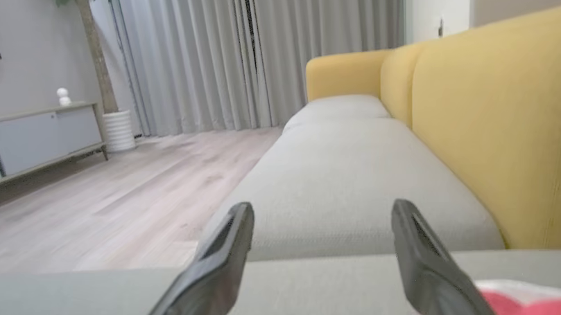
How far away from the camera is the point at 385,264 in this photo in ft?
1.316

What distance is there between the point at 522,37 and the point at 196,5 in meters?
3.589

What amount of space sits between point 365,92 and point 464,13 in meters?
1.087

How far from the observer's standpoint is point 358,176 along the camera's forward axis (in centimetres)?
75.0

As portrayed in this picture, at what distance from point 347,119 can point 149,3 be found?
9.903 feet

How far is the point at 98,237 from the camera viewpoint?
1.525m

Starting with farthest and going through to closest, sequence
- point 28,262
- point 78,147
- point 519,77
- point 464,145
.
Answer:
point 78,147, point 28,262, point 464,145, point 519,77

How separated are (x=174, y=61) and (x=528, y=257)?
3890 mm

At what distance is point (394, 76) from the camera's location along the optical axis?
188.5cm

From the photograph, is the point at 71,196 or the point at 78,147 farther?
the point at 78,147

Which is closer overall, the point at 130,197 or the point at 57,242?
the point at 57,242

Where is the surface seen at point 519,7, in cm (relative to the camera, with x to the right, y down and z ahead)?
(82.0, -52.2, 112.2)

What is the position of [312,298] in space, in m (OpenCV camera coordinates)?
(0.033, 0.148, 0.347)

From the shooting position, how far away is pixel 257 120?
12.597ft

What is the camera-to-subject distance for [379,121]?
1.406 metres

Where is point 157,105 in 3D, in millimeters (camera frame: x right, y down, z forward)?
(-1344, -563, 3977)

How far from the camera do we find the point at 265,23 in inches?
141.20

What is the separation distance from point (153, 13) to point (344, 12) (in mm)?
1951

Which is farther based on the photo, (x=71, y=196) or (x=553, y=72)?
(x=71, y=196)

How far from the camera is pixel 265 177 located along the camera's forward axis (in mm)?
854

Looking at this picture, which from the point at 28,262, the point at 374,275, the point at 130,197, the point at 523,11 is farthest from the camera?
the point at 130,197

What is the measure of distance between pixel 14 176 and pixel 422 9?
2954 millimetres

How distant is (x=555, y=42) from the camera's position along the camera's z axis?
1.536 feet
